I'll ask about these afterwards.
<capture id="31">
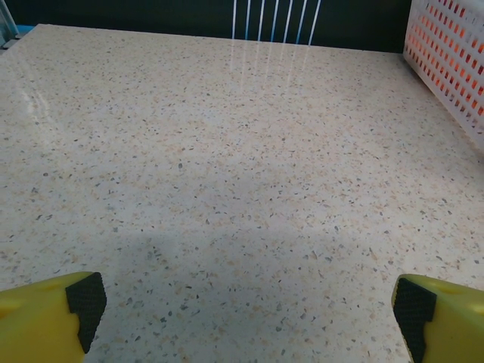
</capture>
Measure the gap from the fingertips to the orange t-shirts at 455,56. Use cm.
33.5
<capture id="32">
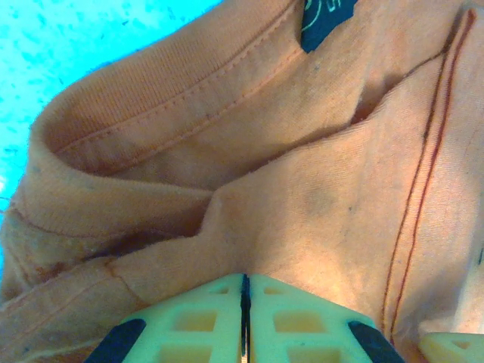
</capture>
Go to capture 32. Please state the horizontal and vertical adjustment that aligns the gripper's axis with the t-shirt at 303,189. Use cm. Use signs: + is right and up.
1.7, 2.9
